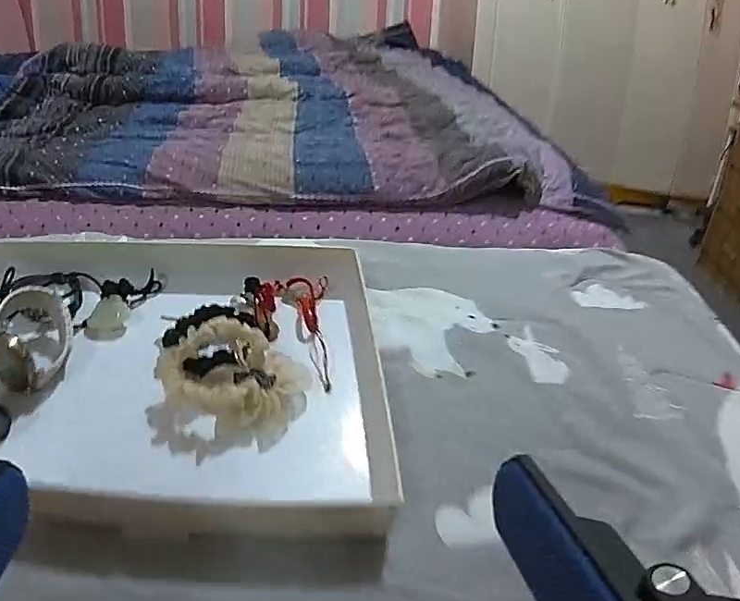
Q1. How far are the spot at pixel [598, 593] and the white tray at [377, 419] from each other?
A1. About 25.0 cm.

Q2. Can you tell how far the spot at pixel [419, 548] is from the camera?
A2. About 27.8 cm.

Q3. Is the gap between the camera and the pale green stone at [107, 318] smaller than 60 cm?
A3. Yes.

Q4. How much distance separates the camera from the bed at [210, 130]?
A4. About 136.1 cm.

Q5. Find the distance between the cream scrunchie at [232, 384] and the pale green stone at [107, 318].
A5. About 12.0 cm.

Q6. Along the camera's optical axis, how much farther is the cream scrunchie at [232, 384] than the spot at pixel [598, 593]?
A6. About 25.9 cm.

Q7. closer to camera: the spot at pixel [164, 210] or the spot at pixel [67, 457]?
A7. The spot at pixel [67, 457].

